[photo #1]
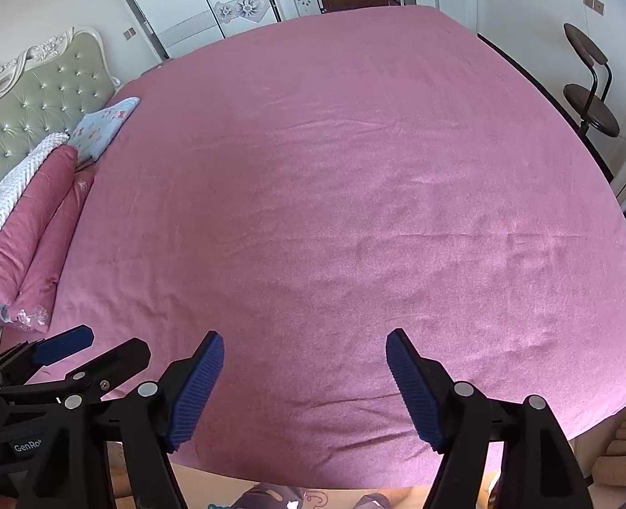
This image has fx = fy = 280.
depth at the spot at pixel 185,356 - 41.8 centimeters
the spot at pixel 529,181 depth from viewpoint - 41.0 centimeters
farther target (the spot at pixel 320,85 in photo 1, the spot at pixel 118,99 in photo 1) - the spot at pixel 118,99 in photo 1
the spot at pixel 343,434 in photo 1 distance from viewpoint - 30.7 centimeters
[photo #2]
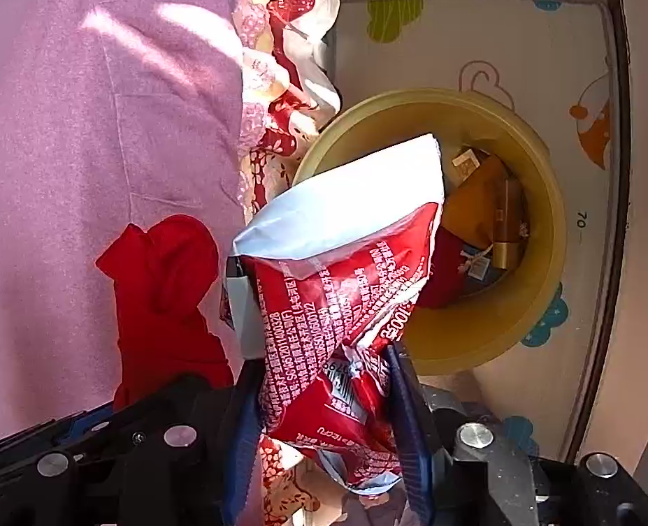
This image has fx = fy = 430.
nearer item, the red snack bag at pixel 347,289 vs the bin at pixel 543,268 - the red snack bag
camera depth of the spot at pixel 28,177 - 25.3 centimeters
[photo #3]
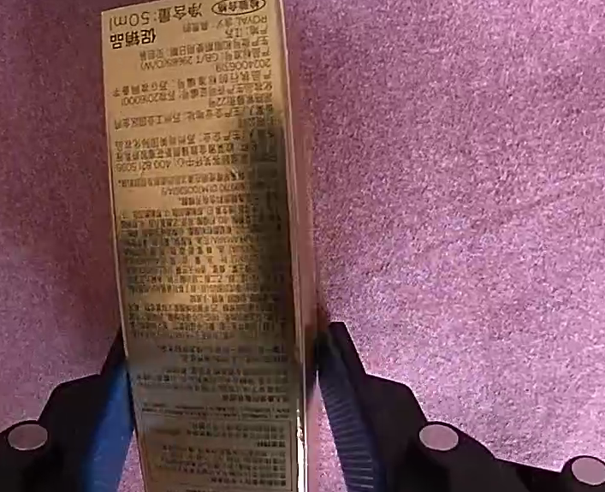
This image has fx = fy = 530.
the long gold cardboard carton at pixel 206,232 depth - 9.5 centimeters
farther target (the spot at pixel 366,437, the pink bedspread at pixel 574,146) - the pink bedspread at pixel 574,146
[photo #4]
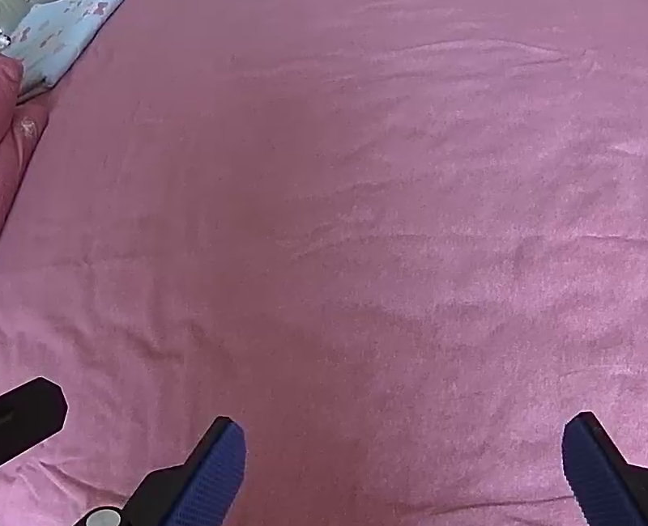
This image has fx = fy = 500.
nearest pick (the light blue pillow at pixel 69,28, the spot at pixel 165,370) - the spot at pixel 165,370
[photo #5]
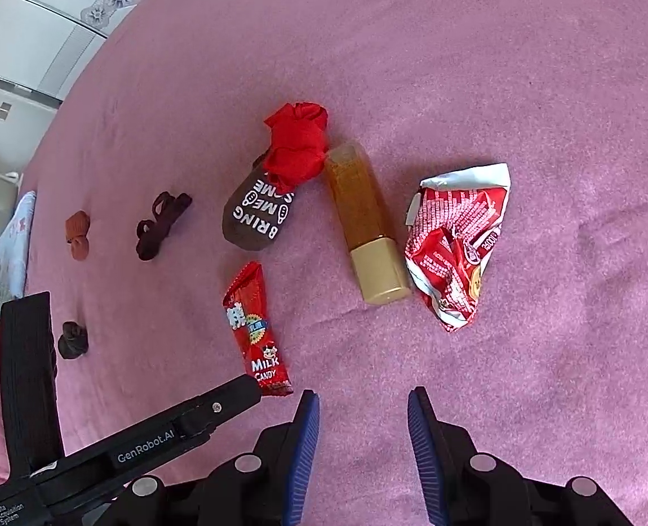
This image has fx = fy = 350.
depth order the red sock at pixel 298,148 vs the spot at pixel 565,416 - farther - the red sock at pixel 298,148
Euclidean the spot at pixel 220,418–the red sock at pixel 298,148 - 18.9 centimeters
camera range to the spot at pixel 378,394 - 22.2 centimeters
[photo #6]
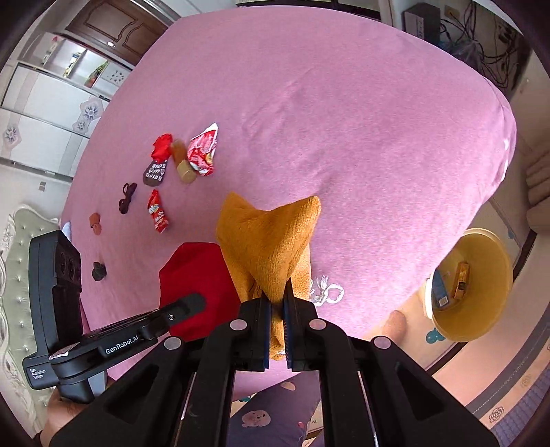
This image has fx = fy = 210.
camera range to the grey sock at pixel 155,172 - 41.6 centimeters
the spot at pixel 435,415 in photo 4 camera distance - 39.7 centimeters
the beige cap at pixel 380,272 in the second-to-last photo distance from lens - 21.2 centimeters
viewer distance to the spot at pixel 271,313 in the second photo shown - 10.8 centimeters
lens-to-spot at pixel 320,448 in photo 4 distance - 42.0 centimeters
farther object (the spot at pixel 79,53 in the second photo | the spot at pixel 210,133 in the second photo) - the spot at pixel 210,133 in the second photo
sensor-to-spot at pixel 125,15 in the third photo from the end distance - 114.5 centimeters
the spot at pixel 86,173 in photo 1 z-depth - 78.8 centimeters
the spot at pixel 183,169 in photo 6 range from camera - 35.8 centimeters
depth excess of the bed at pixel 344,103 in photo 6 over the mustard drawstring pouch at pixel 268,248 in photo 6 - 15.4 centimeters
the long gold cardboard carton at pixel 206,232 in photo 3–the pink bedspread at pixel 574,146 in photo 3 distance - 8.1 centimeters
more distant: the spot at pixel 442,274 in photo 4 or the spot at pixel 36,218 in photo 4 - the spot at pixel 36,218 in photo 4
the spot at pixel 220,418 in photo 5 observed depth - 15.7 centimeters
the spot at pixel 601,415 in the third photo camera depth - 11.2 centimeters
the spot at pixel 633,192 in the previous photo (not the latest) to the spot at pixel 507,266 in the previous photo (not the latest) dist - 10.7 centimeters
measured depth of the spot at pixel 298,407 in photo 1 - 33.9 centimeters
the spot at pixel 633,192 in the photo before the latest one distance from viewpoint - 15.5 centimeters
